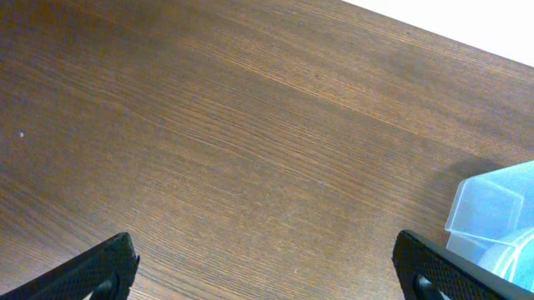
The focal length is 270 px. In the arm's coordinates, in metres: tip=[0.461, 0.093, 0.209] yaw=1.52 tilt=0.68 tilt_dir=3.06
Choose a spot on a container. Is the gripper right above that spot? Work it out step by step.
Container: pixel (490, 221)
Spot straight below the gripper: (262, 223)
Offset right in the picture ≈ 0.260 m
Offset up in the picture ≈ 0.005 m
Picture right, in the arm's axes = (cos(yaw), sin(yaw)) = (cos(1.52), sin(1.52)) = (0.051, 0.999)
Picture up, in the arm's axes = (-sin(yaw), cos(yaw)) = (-0.999, 0.051)
Move = offset right × picture right + offset up × picture up = 0.260 × (0.051, 0.999) + 0.005 × (-0.999, 0.051) = (0.008, 0.260) m
Goal = tip + move = (0.461, 0.093) + (0.008, 0.260) = (0.469, 0.353) m
Distance to move = √(0.008² + 0.260²) = 0.260 m
Lined up (within 0.02 m)? 0.260 ≥ 0.02, so no
